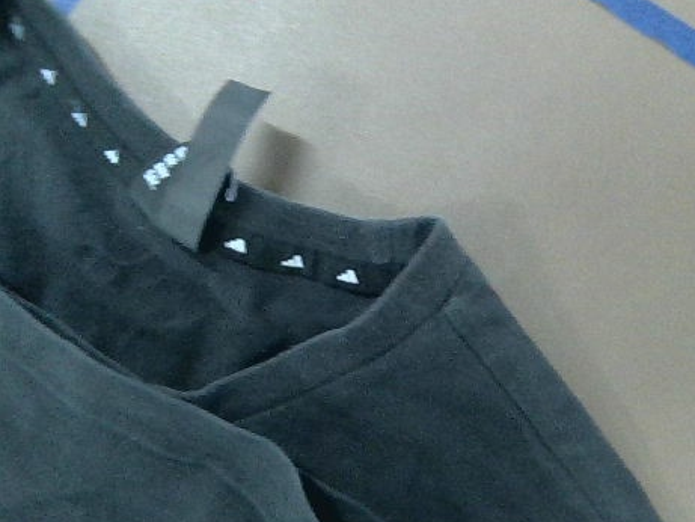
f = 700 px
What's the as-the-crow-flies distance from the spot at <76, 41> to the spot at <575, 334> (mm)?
approximately 187mm
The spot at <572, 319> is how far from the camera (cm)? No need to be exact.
approximately 21cm
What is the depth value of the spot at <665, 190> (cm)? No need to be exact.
approximately 21cm
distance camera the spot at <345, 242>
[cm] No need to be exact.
approximately 21cm
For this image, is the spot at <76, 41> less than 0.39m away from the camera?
yes
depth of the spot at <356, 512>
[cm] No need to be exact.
approximately 21cm
